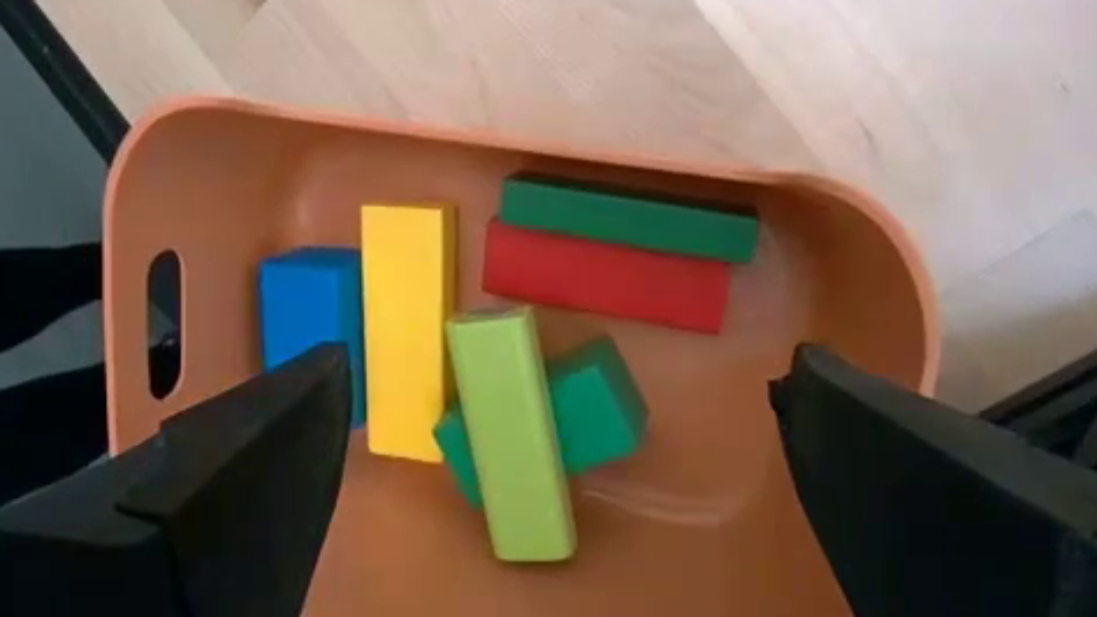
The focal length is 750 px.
Input: What is the direct line distance between the orange tray located at (242,179) and the yellow block located at (407,230), in cm? Roughly is fine.
Output: Roughly 6 centimeters.
Input: What is the direct line distance between the lime-green block located at (488,337) and the blue block located at (307,277), in cm? Roughly is fine.
Output: Roughly 7 centimeters.
Input: Grasp planning: width of the long red block located at (555,270), in cm? Roughly is fine.
Output: Roughly 2 centimeters.
Input: depth from camera for the long red block located at (555,270)
Give it in cm. Roughly is fine.
Output: Roughly 23 centimeters.
Input: I'm curious how long the long red block located at (555,270) is. Give it in cm. Roughly is fine.
Output: Roughly 7 centimeters.
